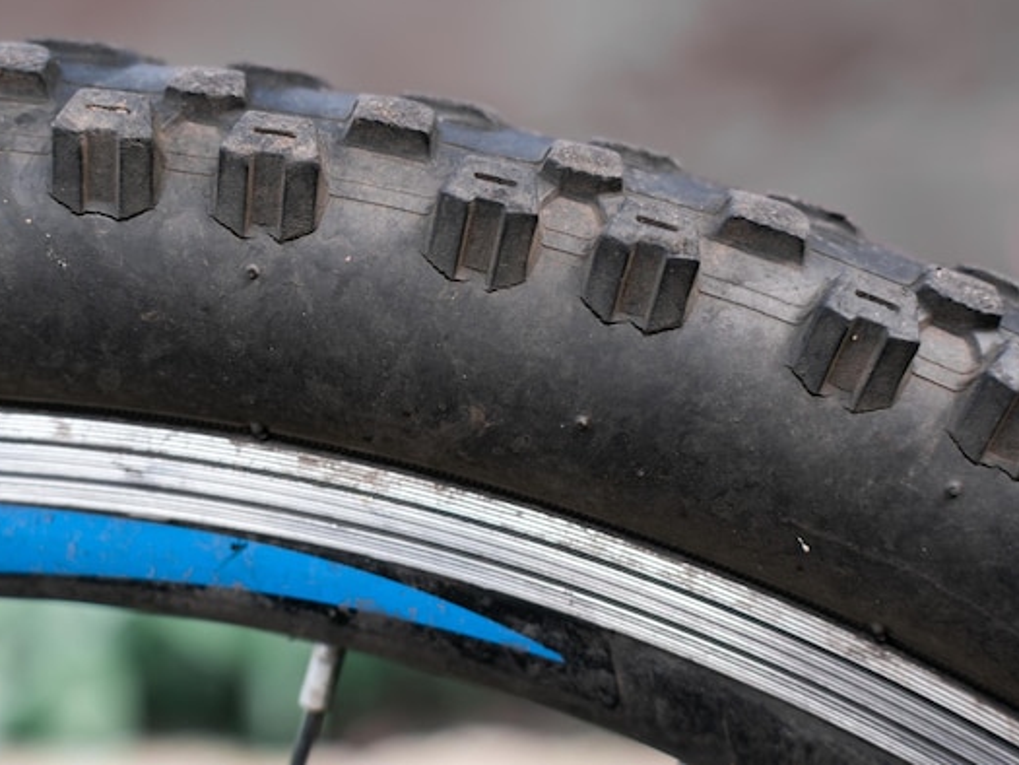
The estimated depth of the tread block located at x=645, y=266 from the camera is 269 millimeters.
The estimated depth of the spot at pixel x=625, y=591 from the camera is 284 millimeters.
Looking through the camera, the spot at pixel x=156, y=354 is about 278 millimeters away.
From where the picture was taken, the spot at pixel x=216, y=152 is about 276 millimeters away.
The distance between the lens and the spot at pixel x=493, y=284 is 272 millimeters.
